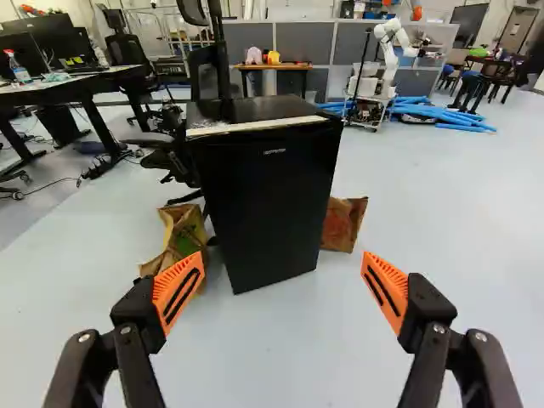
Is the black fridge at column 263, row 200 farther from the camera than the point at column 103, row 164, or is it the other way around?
The point at column 103, row 164.

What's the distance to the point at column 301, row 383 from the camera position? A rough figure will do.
76 cm.

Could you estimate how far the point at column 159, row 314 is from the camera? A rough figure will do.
12 cm.

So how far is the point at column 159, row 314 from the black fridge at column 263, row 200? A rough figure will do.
59 cm.

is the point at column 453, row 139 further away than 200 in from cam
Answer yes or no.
No.

